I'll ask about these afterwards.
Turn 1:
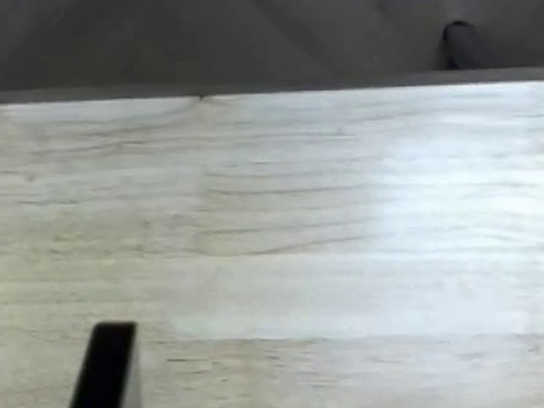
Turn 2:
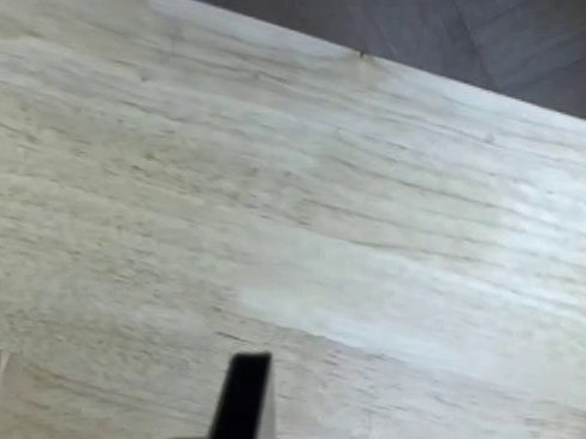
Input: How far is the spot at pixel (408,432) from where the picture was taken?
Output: 443 millimeters
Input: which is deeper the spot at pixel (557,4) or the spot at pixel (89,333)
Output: The spot at pixel (557,4)
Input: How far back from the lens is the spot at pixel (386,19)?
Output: 1073 millimeters
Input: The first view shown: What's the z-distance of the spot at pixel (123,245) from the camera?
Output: 508 millimeters
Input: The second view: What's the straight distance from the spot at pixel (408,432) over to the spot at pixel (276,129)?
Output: 167 millimeters
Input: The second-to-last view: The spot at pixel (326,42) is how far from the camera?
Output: 1153 millimeters
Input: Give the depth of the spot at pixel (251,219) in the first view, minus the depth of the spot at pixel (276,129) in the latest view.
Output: 85 millimeters
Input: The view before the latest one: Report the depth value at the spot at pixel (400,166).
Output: 489 millimeters
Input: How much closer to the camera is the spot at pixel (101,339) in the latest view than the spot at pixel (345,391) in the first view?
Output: 96 millimeters
